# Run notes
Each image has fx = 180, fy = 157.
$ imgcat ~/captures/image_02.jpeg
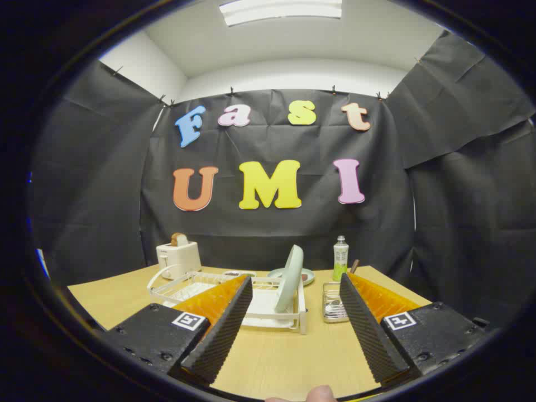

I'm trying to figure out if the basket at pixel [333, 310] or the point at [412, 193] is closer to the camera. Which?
the basket at pixel [333, 310]

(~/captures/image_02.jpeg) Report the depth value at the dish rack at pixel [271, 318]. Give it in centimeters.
28.2 centimeters

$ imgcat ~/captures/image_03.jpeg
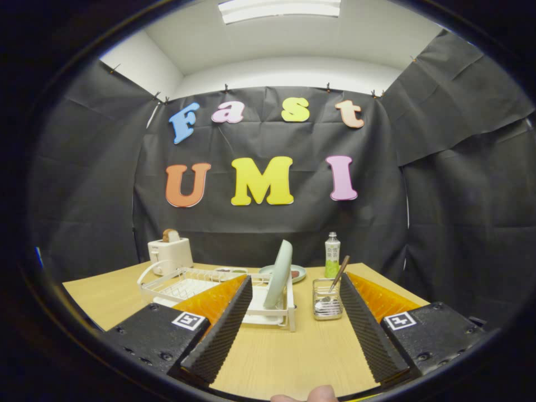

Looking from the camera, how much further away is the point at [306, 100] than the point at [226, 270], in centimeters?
31.9 centimeters

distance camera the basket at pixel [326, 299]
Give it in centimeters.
32.8 centimeters

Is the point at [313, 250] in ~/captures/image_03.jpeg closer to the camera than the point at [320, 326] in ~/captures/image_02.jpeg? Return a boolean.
false

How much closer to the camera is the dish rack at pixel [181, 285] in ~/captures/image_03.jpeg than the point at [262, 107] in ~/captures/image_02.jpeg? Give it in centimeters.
57.7 centimeters

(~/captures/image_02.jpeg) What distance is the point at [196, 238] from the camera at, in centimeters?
97.1 centimeters

